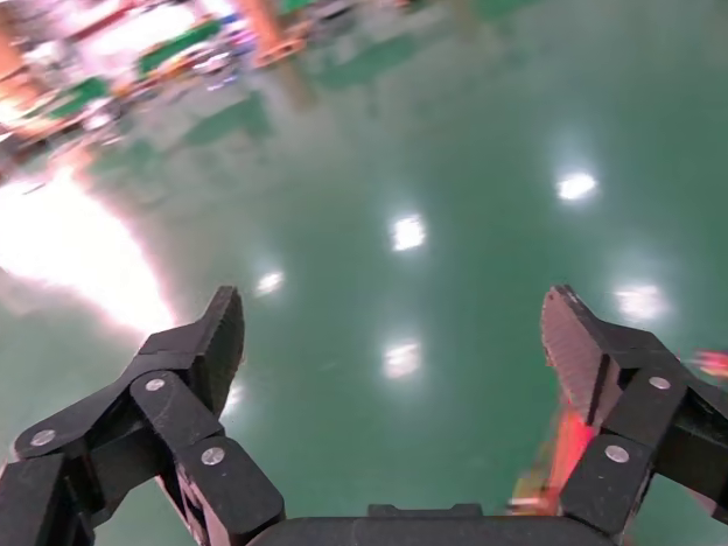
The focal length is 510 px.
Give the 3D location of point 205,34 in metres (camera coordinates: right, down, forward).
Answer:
(-1.702, -2.564, 5.446)

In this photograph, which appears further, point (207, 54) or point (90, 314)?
point (207, 54)

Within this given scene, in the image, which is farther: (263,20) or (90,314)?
(263,20)

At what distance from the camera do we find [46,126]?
5625 millimetres

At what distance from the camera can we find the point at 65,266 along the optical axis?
10.107 feet

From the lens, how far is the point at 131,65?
18.341 ft

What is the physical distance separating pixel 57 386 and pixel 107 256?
105.7 centimetres

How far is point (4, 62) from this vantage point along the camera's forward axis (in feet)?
17.167

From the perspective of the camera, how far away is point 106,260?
2902 millimetres

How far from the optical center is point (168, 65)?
18.258 feet

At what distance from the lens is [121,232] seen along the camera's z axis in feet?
10.340

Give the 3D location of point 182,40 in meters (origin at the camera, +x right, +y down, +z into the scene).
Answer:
(-1.953, -2.502, 5.442)

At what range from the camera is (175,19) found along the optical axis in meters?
5.462

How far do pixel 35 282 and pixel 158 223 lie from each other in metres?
0.856

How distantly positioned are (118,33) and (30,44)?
87.8 cm

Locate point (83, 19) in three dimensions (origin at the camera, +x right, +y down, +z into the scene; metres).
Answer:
(-2.942, -2.658, 5.272)

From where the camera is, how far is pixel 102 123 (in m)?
5.857

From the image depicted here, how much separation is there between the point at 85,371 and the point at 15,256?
6.952 ft

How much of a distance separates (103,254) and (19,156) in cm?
376.5

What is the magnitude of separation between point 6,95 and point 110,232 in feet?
11.367
